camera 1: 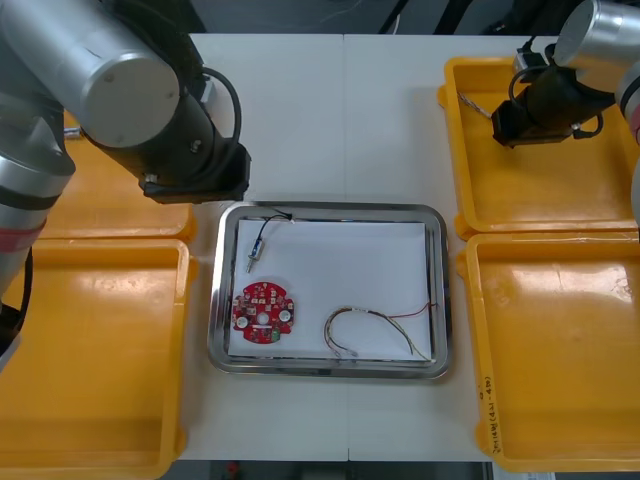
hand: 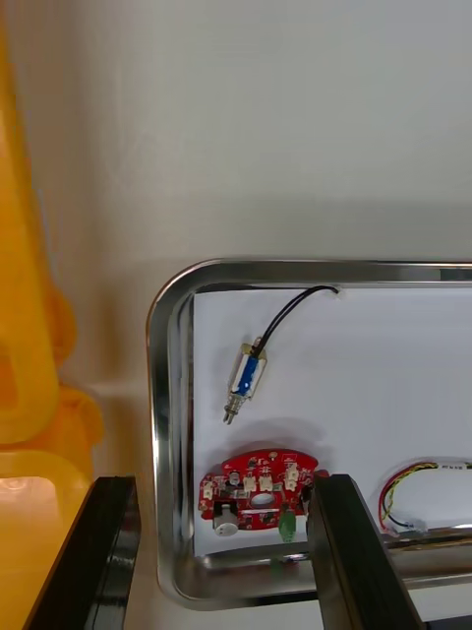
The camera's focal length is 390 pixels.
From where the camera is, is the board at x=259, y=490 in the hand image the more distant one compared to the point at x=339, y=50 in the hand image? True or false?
True

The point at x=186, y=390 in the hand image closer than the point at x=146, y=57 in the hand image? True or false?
False

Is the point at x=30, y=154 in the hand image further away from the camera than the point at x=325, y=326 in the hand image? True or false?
False

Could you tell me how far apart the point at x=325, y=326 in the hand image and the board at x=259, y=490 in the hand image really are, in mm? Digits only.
122

